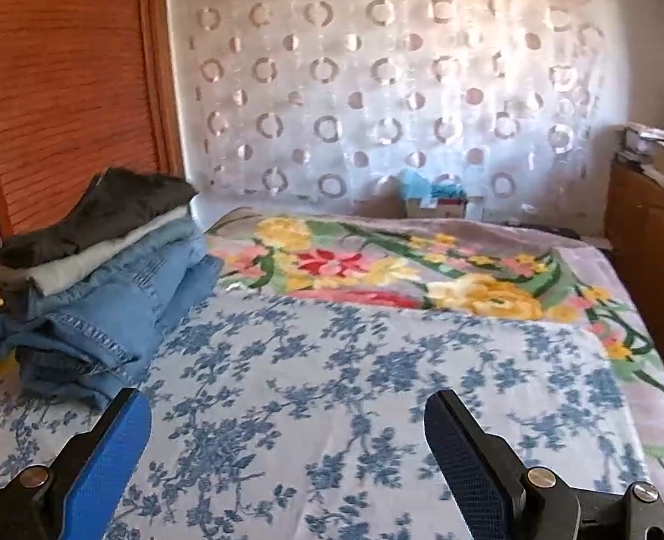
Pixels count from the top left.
Question: So how far away from us is the blue-flowered sheet at (355, 396) in this picture? Roughly is fine.
Answer: Approx. 33 cm.

Question: So how far away from us is the spot at (259, 125) in this picture? Roughly is fine.
Answer: Approx. 208 cm.

Question: So how far away from us is the spot at (243, 300) in this picture? Roughly is fine.
Answer: Approx. 48 cm.

Question: So how far away from us is the spot at (493, 41) in this picture? Roughly is fine.
Answer: Approx. 164 cm.

Question: So how far away from us is the spot at (107, 483) in this picture? Roughly is fine.
Answer: Approx. 7 cm.

